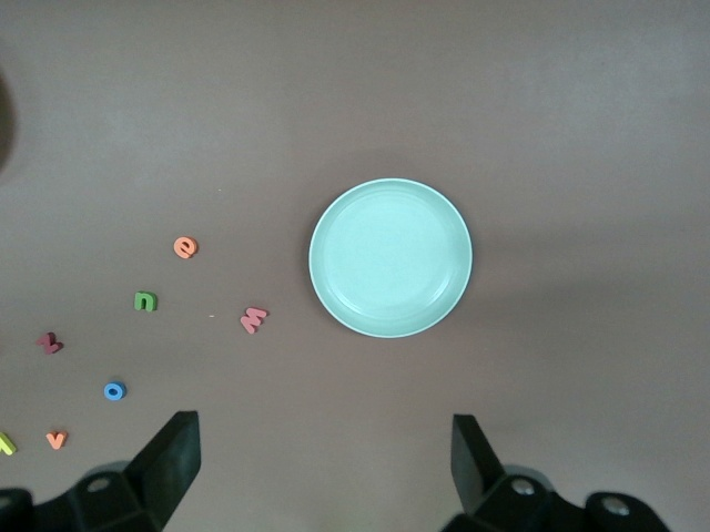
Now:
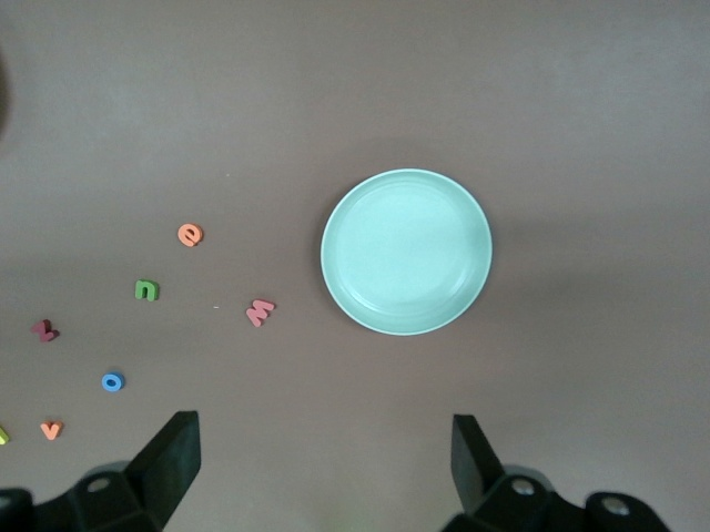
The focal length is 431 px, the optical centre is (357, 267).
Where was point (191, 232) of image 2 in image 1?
[186, 244]
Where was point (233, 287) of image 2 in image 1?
[227, 296]
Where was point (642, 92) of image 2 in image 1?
[609, 99]
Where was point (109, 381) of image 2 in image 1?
[111, 390]
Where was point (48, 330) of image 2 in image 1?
[52, 343]
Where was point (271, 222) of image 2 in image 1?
[261, 233]
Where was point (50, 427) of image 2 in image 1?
[55, 436]
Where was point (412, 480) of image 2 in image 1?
[406, 481]
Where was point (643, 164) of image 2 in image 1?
[615, 167]
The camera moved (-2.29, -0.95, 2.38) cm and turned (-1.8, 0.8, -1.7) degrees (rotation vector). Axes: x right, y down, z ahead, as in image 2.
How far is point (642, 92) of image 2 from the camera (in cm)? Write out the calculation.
In image 1: (609, 99)
Lens distortion: small
With the camera's turn undone = (609, 99) rotated by (1.8, -0.8, 1.7) degrees = (609, 92)
Shift in x = 609 - 642 = -33 px
Pixels from centre = 609 - 357 = 252 px
Depth = (focal length × move right - pixels from centre × move ahead) / shift = (431 × (-2.29) - 252 × 2.38) / (-33) = (-986.99 - 599.76) / (-33) = -1586.75 / (-33) = 48.1 cm
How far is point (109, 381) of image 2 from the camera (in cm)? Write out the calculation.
In image 1: (111, 390)
Lens distortion: small
With the camera's turn undone = (111, 390) rotated by (1.8, -0.8, 1.7) degrees = (102, 369)
Shift in y = 369 - 381 = -12 px
Pixels from centre = 369 - 267 = 102 px
Depth = (focal length × move down - pixels from centre × move ahead) / shift = (431 × (-0.95) - 102 × 2.38) / (-12) = (-409.45 - 242.76) / (-12) = -652.21 / (-12) = 54.4 cm
